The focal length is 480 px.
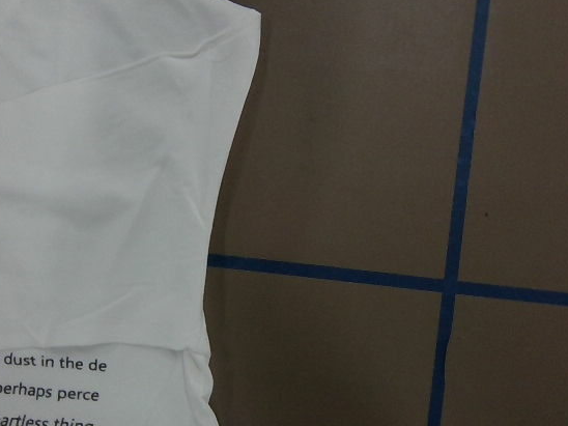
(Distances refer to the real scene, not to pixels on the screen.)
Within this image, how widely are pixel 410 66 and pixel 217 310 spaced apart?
236 mm

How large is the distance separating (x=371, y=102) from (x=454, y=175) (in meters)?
0.084

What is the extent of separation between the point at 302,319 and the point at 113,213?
163mm

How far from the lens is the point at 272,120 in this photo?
1.197ft

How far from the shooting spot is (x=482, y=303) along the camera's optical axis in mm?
361

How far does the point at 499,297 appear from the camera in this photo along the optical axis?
361 mm

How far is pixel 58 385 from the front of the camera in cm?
35.8

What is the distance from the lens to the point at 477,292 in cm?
36.1

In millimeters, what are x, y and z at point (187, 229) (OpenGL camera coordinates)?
(-73, -12, -359)

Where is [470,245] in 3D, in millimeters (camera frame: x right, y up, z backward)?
(140, -24, -362)

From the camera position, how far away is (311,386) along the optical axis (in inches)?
14.23

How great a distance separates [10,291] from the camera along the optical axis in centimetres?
36.0

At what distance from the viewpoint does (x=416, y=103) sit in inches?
14.32

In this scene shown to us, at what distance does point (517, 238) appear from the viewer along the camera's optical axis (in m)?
0.361

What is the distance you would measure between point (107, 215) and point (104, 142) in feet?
0.180

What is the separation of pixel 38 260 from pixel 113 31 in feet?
0.598

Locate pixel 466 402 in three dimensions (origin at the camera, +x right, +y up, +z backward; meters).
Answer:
(0.138, -0.143, -0.360)

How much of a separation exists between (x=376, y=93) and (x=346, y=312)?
16.7cm
